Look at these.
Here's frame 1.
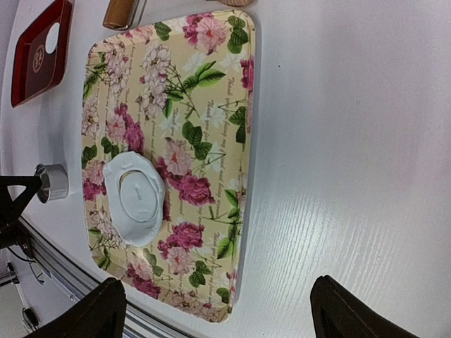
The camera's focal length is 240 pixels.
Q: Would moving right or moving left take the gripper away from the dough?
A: right
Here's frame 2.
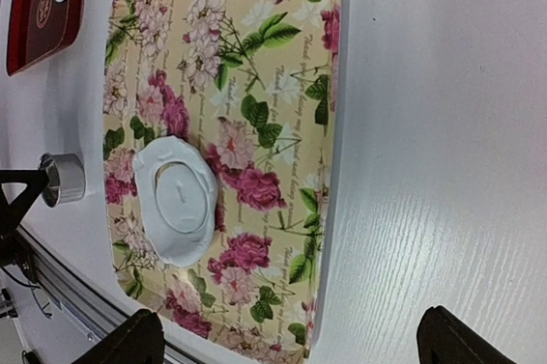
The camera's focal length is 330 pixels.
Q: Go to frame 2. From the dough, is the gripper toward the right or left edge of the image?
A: right
